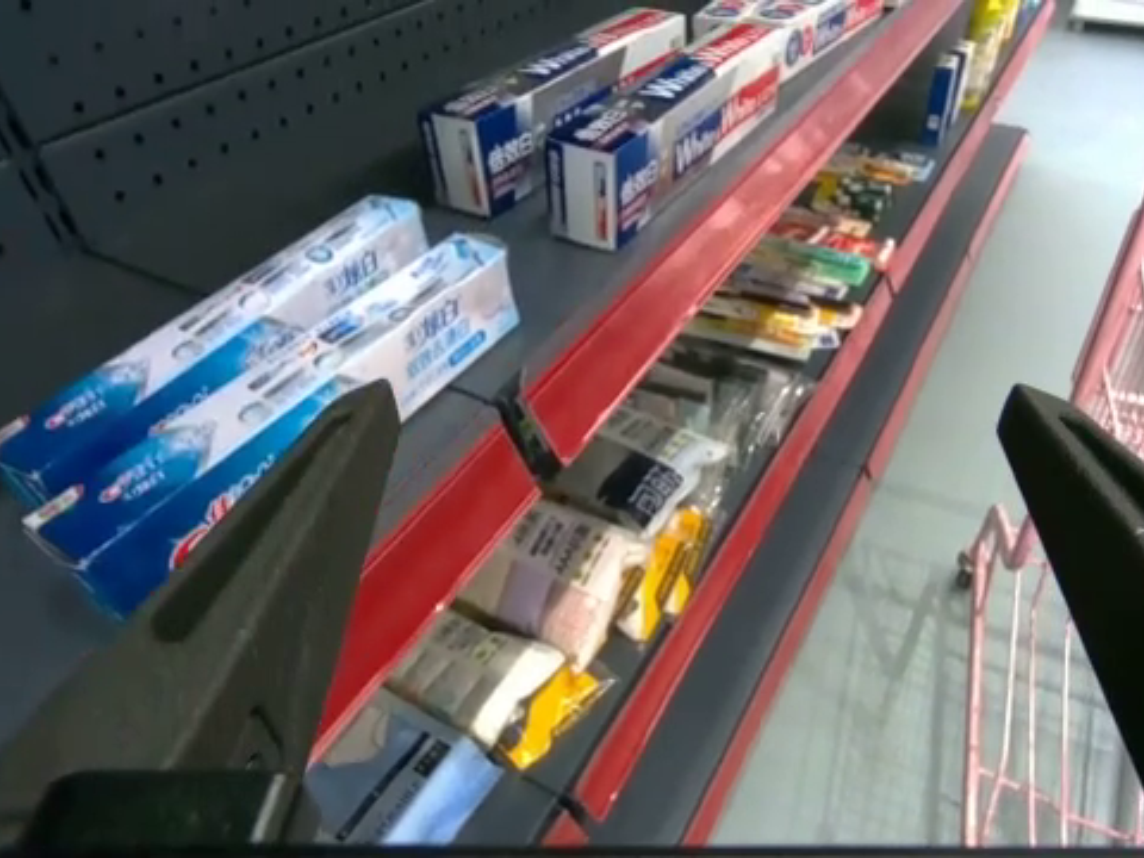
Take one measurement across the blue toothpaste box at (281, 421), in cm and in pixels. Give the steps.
Real span ≈ 19.4 cm
Edges: (74, 567), (505, 265)
Span in the image = √((505 − 74)² + (567 − 265)²) = 526 px
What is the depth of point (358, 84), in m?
0.593
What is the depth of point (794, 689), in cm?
125.0
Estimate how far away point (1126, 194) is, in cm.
244.2
